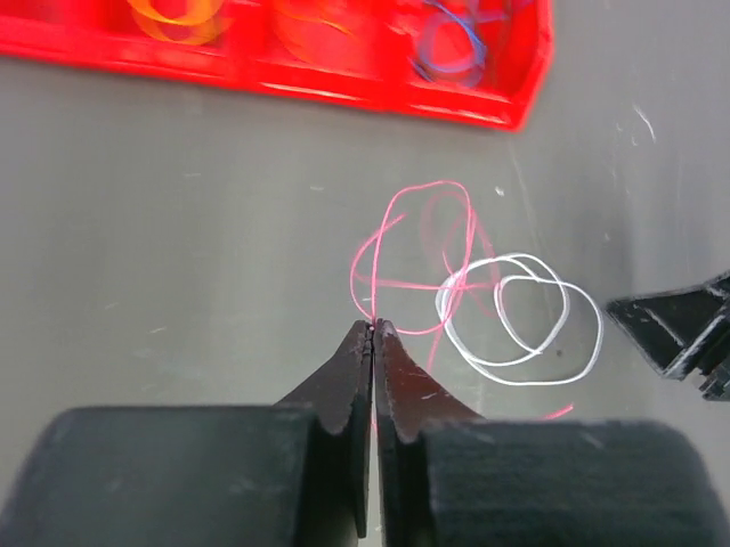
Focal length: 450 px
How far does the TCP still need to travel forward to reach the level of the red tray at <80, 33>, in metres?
0.277
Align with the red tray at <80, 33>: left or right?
left
